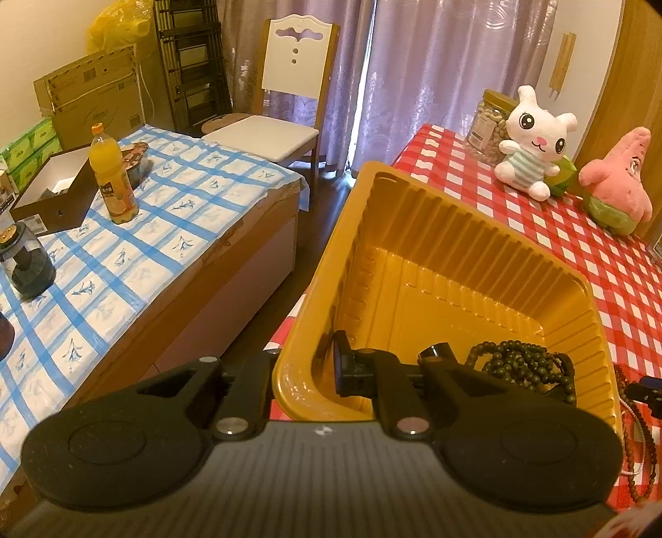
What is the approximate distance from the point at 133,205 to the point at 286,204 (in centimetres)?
45.7

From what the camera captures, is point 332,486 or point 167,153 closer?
point 332,486

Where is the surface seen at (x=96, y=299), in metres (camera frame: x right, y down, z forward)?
(-0.479, 0.078, 0.521)

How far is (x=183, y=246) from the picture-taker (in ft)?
2.130

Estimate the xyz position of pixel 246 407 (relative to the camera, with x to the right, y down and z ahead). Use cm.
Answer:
(-1.8, 3.3, 6.4)

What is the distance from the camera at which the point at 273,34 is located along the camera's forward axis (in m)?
1.132

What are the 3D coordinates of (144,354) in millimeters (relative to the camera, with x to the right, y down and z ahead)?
(-389, 200, 569)

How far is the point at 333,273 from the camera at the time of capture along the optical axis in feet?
0.465

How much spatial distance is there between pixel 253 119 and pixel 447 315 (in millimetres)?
1397

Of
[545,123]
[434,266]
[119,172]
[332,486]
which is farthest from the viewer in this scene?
[119,172]

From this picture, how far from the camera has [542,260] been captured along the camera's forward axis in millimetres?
241

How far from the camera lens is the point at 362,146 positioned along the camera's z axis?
1.587 m

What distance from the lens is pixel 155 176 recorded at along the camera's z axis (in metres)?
0.840

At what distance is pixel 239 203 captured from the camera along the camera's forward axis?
771mm

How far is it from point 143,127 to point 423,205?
1372 mm

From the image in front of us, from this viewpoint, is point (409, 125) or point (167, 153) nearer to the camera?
point (167, 153)

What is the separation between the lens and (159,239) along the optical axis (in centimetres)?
65.8

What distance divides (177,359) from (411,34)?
1.574 m

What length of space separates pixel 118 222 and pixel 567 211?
41.35 inches

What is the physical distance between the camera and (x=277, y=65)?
1.213 m

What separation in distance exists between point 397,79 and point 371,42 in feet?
0.757

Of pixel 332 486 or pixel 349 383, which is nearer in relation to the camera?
pixel 332 486

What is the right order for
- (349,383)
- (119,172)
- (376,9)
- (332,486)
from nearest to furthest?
(332,486), (349,383), (119,172), (376,9)
